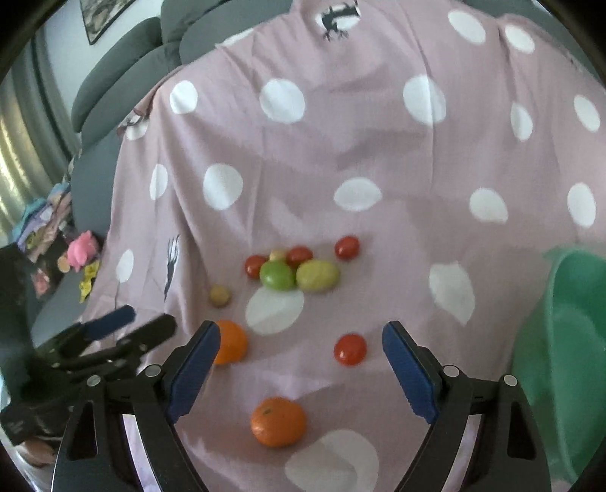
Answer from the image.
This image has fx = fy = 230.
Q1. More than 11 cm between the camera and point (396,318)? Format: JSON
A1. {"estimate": true}

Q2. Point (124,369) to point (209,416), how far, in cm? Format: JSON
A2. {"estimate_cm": 11.6}

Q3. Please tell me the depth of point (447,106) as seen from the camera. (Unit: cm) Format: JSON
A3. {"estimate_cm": 22.3}

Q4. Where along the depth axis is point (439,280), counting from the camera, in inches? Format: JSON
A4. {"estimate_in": 6.8}

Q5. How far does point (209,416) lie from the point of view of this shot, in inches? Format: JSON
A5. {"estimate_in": 6.6}

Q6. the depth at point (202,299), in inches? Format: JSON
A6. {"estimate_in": 10.5}

